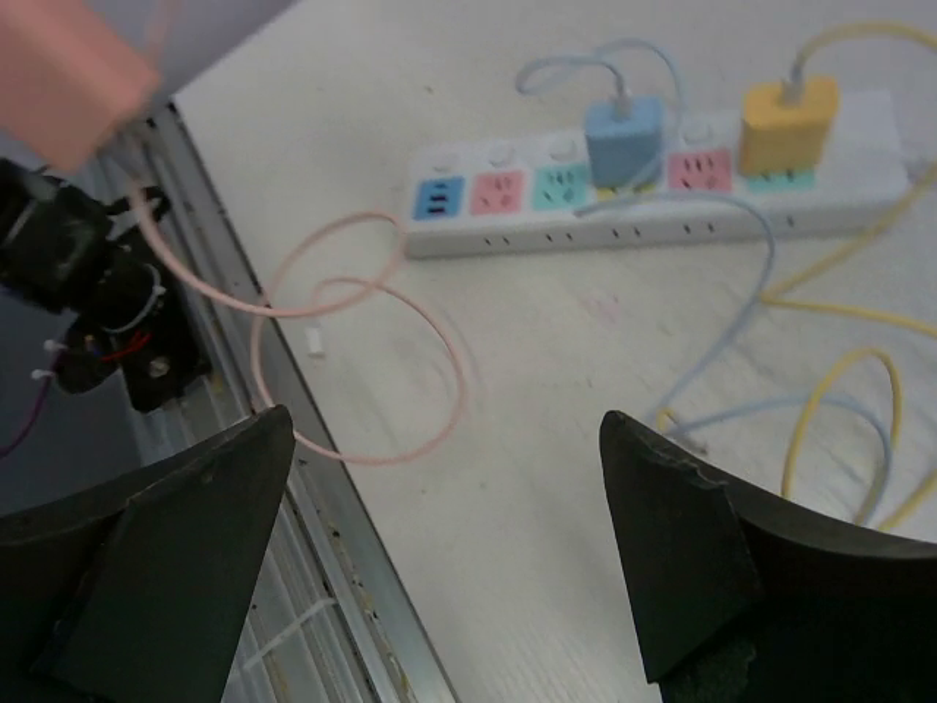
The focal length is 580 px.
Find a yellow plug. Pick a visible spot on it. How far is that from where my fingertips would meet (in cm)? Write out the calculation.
Where the fingertips would meet: pixel (444, 424), depth ≈ 14.9 cm
Yellow plug: pixel (782, 135), depth ≈ 29.2 cm
Ahead = object depth − fingertip depth = 29.2 − 14.9 = 14.3 cm
Right of the fingertips ≈ 16.7 cm
Down from the fingertips ≈ -13.2 cm
Total distance = √(ahead² + right² + down²) = √(14.3² + 16.7² + (-13.2)²) = 25.6 cm
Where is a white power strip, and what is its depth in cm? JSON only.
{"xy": [502, 196], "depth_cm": 37.8}
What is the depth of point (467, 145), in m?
0.407
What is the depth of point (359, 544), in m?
0.352
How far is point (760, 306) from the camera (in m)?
0.324
